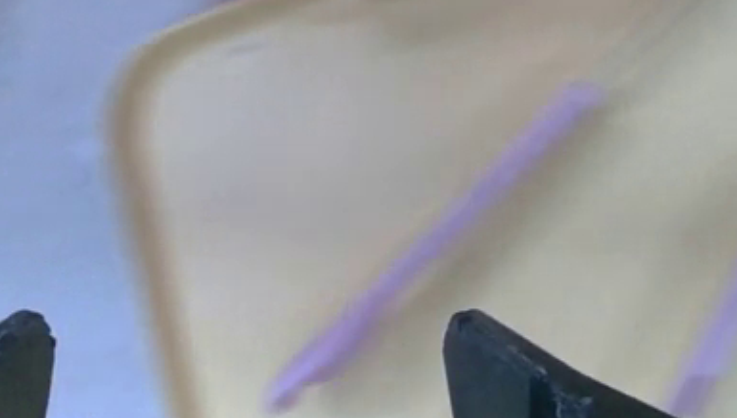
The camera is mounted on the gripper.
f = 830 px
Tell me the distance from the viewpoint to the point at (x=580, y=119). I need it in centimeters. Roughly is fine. about 25 cm
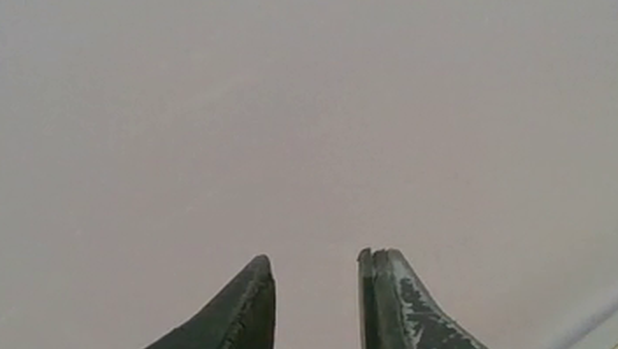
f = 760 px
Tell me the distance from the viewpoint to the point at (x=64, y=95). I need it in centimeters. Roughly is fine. about 32 cm
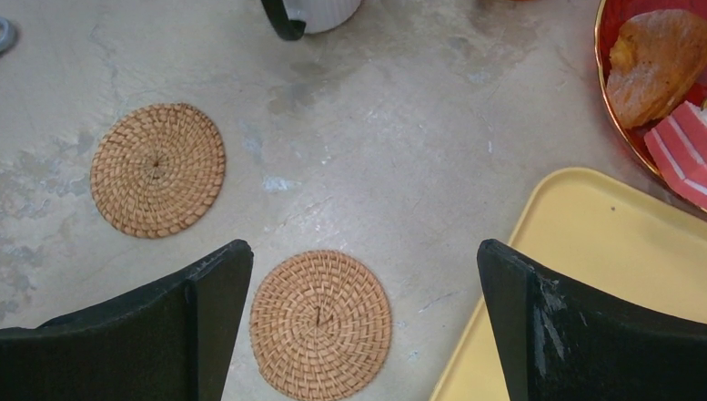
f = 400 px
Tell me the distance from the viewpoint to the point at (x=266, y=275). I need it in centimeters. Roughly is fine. about 28 cm
